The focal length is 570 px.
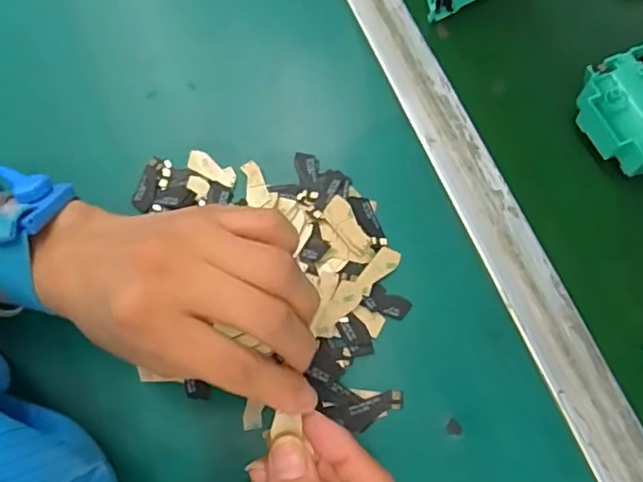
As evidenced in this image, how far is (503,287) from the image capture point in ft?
1.125

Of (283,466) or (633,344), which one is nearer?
(283,466)

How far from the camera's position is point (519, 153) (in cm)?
38.0

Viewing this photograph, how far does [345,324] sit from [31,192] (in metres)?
0.176

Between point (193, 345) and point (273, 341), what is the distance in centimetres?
2.9

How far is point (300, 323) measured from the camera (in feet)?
0.734

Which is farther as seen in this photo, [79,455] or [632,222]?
[632,222]

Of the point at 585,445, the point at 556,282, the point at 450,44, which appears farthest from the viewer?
the point at 450,44

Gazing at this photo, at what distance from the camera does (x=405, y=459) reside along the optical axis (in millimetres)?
309

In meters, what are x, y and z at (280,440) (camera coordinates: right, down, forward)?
(-0.017, 0.083, 0.237)

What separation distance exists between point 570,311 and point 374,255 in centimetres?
12.1

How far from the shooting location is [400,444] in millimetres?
312

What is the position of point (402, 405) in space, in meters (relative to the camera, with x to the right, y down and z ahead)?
(0.046, 0.093, 0.319)

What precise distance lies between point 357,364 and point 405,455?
55mm

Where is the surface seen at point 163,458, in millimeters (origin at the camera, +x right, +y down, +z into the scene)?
(-88, 122, 321)

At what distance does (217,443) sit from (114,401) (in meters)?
0.065

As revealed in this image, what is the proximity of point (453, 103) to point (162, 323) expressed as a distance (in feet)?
0.866

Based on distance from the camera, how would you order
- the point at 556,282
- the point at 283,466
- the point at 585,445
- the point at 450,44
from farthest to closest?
the point at 450,44 > the point at 556,282 > the point at 585,445 > the point at 283,466

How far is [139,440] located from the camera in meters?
0.325

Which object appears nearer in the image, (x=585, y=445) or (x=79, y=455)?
(x=79, y=455)

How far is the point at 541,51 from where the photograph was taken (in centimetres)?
40.3

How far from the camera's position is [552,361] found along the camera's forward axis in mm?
324

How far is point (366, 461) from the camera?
23.5 centimetres
